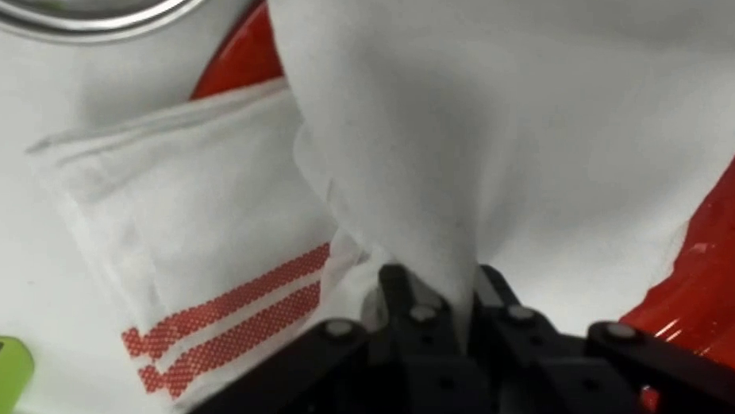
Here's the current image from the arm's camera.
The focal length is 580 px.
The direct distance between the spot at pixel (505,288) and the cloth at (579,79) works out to 65mm.
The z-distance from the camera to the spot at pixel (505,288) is 147mm.
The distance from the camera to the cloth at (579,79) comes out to 170mm.
